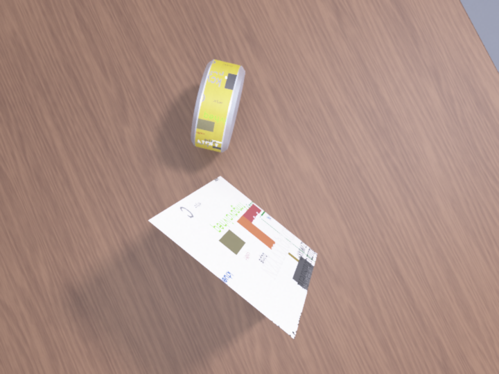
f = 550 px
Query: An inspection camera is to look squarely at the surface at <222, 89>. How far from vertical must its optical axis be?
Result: 6°
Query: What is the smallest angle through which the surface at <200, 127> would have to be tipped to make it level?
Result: 46°
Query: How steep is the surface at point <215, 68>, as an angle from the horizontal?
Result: 37°
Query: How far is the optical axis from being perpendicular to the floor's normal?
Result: 82°
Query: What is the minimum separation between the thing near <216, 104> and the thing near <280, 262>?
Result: 2.8 cm
